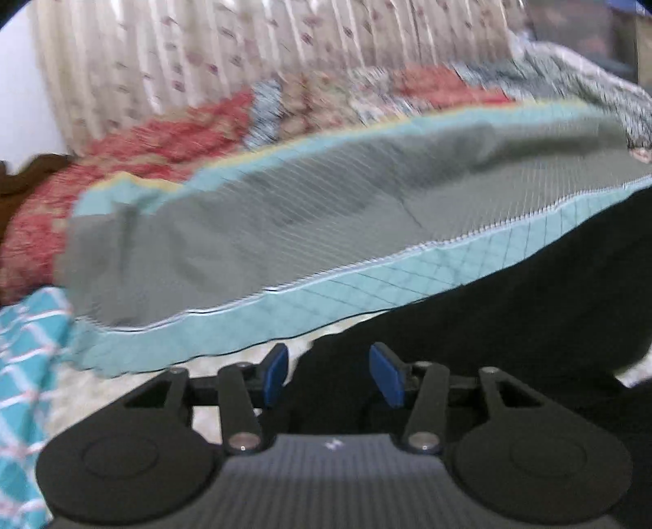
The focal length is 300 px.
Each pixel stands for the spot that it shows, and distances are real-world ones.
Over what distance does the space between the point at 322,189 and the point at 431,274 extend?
22.7 centimetres

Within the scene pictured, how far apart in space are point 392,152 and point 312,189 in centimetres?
14.3

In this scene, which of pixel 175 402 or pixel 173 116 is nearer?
pixel 175 402

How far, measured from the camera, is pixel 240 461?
0.169ft

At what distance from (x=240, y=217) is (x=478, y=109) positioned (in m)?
0.511

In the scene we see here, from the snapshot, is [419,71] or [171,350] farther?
[419,71]

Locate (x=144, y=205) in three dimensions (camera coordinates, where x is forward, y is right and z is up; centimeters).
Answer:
(49.6, -36.6, 14.5)

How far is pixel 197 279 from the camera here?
440mm

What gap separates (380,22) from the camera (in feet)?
2.761

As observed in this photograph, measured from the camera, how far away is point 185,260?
45.6 centimetres

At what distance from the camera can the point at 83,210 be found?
1.479ft

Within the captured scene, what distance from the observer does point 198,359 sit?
0.337m

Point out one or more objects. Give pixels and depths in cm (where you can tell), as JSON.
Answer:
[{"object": "teal checked cloth", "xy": [23, 366]}, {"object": "black pants", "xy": [529, 318]}, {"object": "curtain", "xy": [203, 60], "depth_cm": 80.1}]

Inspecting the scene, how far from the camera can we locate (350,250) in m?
0.415

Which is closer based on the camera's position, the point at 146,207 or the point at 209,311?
the point at 209,311

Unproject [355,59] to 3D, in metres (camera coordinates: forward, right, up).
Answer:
(0.939, 0.086, 0.844)

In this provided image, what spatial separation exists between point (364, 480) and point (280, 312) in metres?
0.320

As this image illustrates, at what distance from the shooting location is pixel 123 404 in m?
0.065
